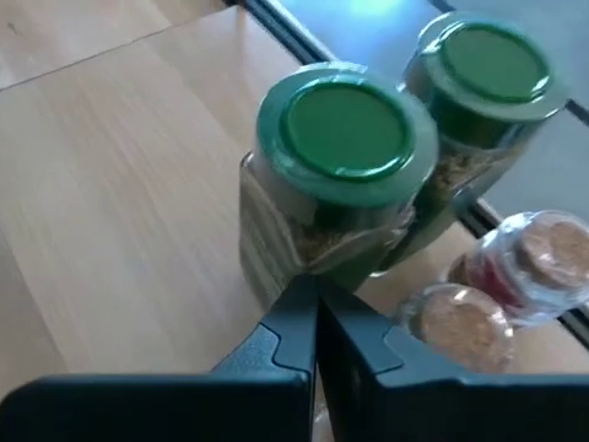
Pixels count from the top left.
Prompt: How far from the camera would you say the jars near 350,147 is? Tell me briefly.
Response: Depth: 3.8 inches.

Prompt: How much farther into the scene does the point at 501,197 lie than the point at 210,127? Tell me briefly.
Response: Roughly 42.8 inches.

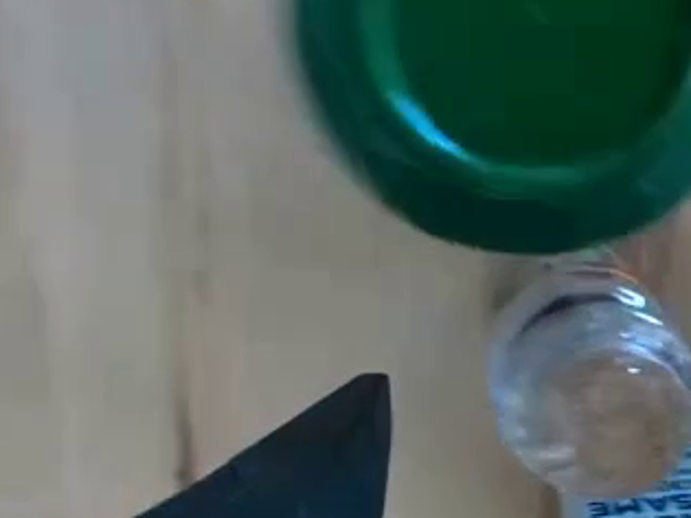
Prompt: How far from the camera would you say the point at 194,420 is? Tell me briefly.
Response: Depth: 8.0 inches.

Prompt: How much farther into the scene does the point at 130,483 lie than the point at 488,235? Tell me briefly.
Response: Roughly 5.7 inches.

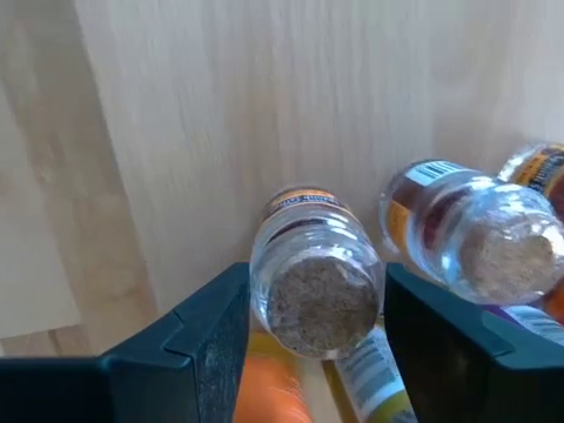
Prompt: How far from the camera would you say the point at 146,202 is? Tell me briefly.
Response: Depth: 5.7 inches.

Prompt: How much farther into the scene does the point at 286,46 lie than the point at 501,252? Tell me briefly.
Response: Roughly 1.2 inches.

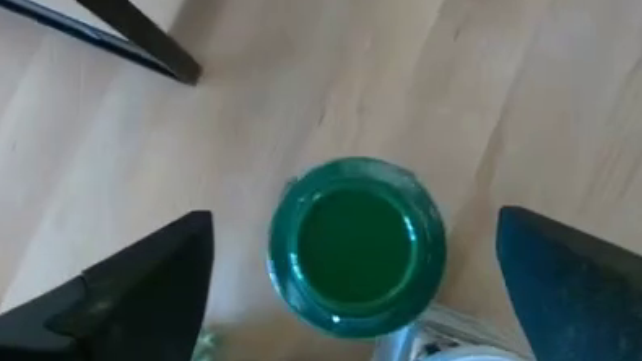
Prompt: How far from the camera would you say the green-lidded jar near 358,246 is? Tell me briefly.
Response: Depth: 5.1 inches.

